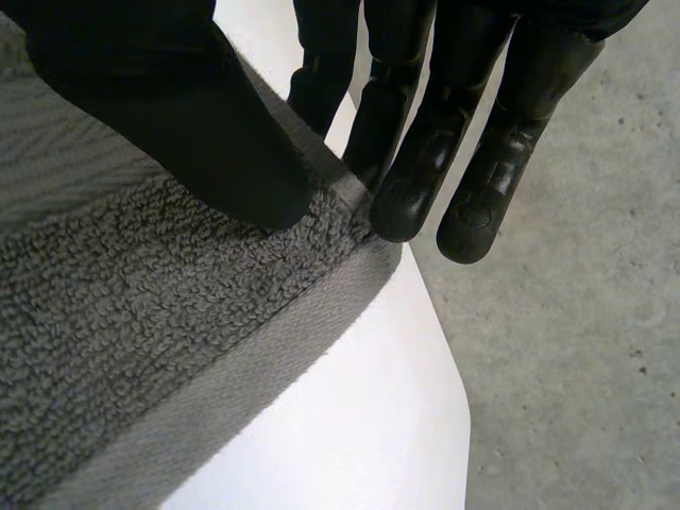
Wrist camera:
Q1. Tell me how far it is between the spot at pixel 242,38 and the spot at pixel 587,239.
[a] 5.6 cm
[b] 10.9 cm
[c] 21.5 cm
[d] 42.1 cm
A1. [d] 42.1 cm

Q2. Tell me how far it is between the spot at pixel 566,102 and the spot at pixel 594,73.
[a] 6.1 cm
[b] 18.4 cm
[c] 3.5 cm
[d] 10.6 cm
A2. [c] 3.5 cm

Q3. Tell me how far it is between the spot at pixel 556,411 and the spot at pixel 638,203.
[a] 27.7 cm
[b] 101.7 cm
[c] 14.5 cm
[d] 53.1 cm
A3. [a] 27.7 cm

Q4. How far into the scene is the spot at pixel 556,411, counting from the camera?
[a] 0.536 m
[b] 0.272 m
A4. [a] 0.536 m

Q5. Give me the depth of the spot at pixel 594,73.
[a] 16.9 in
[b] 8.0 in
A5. [a] 16.9 in

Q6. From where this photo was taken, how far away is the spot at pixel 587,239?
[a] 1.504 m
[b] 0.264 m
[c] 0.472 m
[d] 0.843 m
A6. [c] 0.472 m

